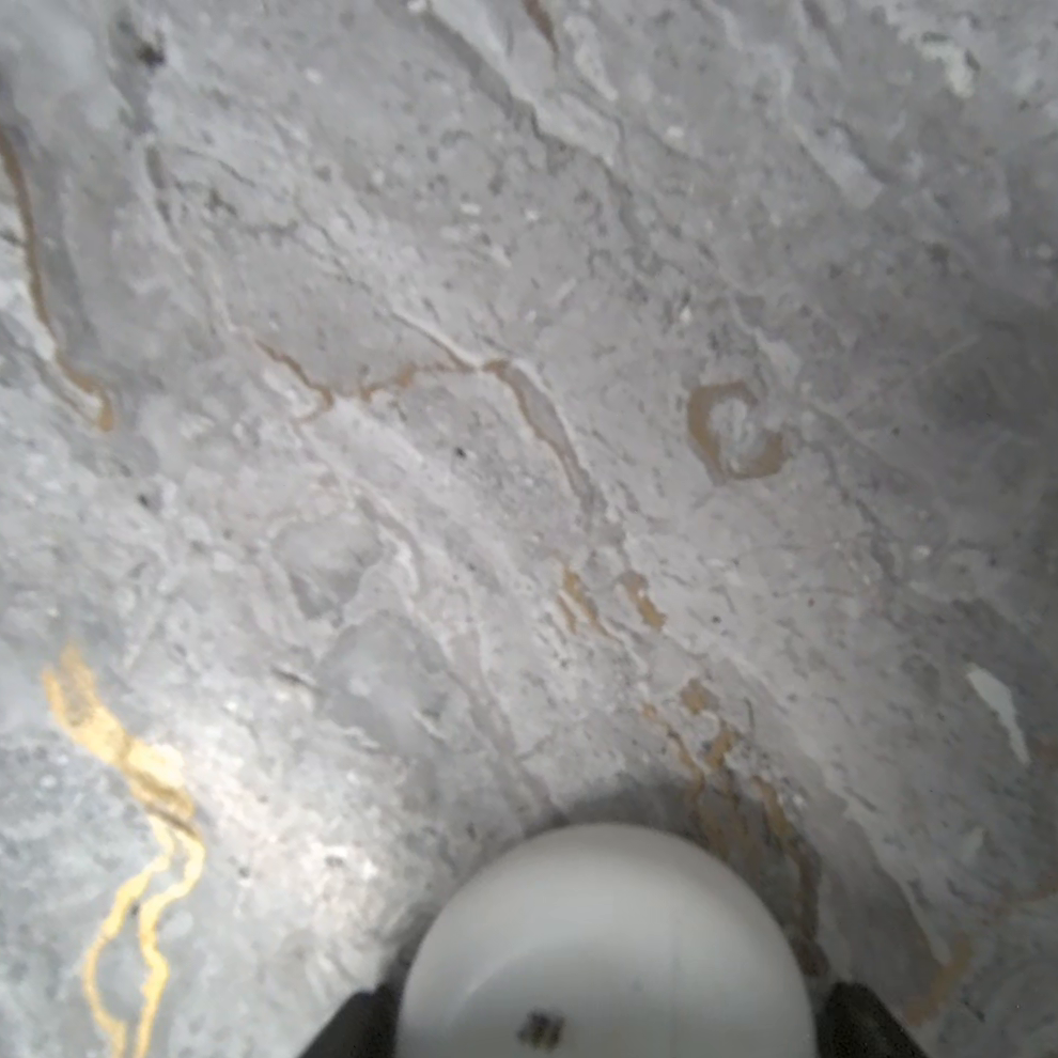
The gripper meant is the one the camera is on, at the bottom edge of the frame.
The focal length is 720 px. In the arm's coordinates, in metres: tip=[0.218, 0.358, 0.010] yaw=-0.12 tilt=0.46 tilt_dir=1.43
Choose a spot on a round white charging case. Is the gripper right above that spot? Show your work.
Round white charging case: pixel (605, 1043)
Spot straight below the gripper: (600, 1031)
Gap right in the picture ≈ 0.000 m
Gap up in the picture ≈ 0.006 m
Picture right, in the arm's axes = (cos(yaw), sin(yaw)) = (cos(-0.12), sin(-0.12)) = (0.993, -0.120)
Picture up, in the arm's axes = (-sin(yaw), cos(yaw)) = (0.120, 0.993)
Move = gap right · picture right + gap up · picture up = 0.000 · (0.993, -0.120) + 0.006 · (0.120, 0.993) = (0.001, 0.006) m
Goal = tip + move = (0.218, 0.358) + (0.001, 0.006) = (0.219, 0.364) m
Distance to move = √(0.001² + 0.006²) = 0.006 m
Lined up (within 0.02 m)? 0.006 < 0.02, so yes
